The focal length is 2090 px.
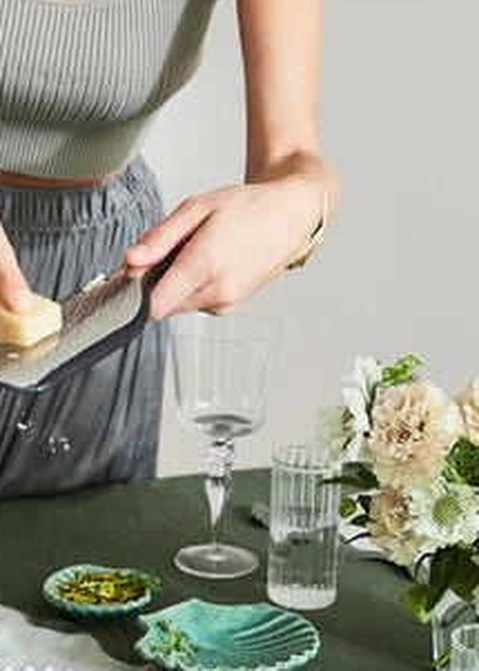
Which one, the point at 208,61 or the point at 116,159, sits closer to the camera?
the point at 116,159

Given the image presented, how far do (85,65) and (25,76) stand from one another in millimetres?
62

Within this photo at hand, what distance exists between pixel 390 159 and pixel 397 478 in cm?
206

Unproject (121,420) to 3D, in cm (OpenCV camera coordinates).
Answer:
(-12, 9, 214)

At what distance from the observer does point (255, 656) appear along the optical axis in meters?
1.59

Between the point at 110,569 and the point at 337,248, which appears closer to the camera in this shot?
the point at 110,569

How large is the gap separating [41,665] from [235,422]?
0.30 metres

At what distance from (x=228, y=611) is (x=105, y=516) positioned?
0.98 feet

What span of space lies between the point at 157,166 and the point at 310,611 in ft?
7.10

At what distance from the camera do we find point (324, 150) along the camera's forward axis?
360cm

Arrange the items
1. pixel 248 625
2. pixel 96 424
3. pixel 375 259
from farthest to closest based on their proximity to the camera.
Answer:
pixel 375 259 → pixel 96 424 → pixel 248 625

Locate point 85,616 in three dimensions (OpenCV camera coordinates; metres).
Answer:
(-0.12, 0.22, 1.65)

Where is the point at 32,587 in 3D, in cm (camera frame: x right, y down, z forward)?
(-17, 21, 173)

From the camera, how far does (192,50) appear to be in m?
2.20

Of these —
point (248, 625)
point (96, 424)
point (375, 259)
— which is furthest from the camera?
point (375, 259)

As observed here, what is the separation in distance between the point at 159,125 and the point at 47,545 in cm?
202

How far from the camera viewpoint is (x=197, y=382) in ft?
5.81

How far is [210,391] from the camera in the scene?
1.77 metres

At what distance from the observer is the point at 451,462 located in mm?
1508

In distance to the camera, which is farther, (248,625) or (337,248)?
(337,248)

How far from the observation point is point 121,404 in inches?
84.2

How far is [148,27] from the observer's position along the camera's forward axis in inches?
83.5

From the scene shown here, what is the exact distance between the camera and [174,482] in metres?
2.01
